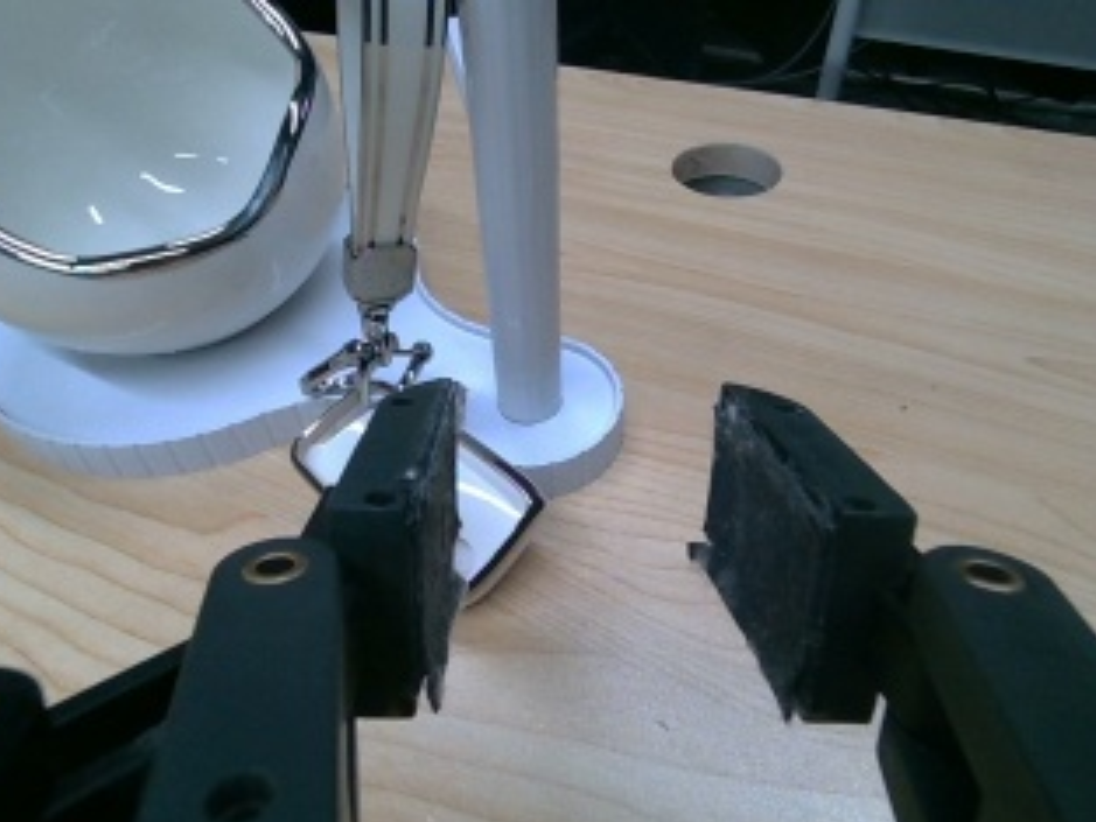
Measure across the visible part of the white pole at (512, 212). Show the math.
Actual span ≈ 1.8 cm
Edge pixels: (483, 213), (560, 212)
Apparent span = √((560 − 483)² + (213 − 212)²) = 77 px
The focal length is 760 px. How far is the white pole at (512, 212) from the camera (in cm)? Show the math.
Distance from the camera = focal length × actual span ÷ apparent span = 760 × 1.8 ÷ 77 = 17.8 cm
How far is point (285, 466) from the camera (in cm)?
24.4
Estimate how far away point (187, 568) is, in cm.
21.9
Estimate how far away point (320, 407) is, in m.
0.249
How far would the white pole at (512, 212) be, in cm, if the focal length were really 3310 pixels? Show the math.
Distance from the camera = focal length × actual span ÷ apparent span = 3310 × 1.8 ÷ 77 = 77.4 cm
